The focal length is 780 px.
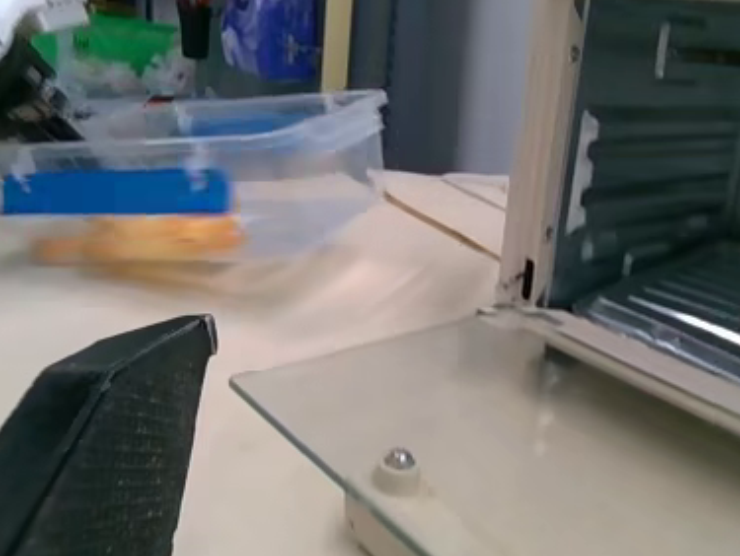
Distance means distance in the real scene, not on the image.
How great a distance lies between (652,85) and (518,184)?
87 millimetres

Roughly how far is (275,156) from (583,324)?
0.563 ft

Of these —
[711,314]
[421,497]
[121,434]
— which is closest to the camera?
[121,434]

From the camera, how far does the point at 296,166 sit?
1.331ft

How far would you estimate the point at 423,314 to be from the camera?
433 mm

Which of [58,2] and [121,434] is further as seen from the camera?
[58,2]

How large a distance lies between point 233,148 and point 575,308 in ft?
0.594

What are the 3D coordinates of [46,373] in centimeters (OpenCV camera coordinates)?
(-3.1, 0.9, 7.9)

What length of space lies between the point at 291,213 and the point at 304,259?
7.3 cm

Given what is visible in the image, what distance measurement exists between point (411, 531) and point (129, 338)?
155mm

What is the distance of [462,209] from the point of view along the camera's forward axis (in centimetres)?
62.5

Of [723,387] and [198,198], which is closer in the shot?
[723,387]

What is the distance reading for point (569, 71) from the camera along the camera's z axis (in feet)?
1.059

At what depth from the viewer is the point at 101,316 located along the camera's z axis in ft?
1.325

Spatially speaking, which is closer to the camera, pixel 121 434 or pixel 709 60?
pixel 121 434

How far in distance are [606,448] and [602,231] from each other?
0.349 ft

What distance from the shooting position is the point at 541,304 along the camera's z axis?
34.6 centimetres

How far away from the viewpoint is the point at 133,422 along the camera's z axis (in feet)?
0.263

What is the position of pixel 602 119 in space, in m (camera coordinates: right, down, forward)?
(0.104, -0.071, 0.338)

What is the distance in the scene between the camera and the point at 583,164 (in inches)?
13.35

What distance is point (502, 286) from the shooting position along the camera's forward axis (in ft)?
1.138

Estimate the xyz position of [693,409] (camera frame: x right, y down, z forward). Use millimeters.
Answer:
(120, 49, 277)

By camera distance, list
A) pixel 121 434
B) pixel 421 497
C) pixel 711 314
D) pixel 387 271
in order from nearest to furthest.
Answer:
pixel 121 434 < pixel 421 497 < pixel 711 314 < pixel 387 271
